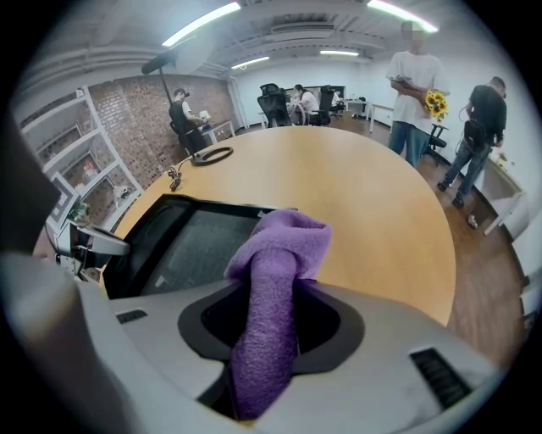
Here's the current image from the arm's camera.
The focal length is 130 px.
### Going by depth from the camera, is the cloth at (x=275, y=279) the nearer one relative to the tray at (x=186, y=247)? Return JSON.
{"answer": true}

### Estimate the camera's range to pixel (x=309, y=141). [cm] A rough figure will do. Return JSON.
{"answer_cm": 37}

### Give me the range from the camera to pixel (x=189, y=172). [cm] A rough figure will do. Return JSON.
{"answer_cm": 40}

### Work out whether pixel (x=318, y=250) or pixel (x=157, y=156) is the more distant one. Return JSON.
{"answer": "pixel (x=157, y=156)"}

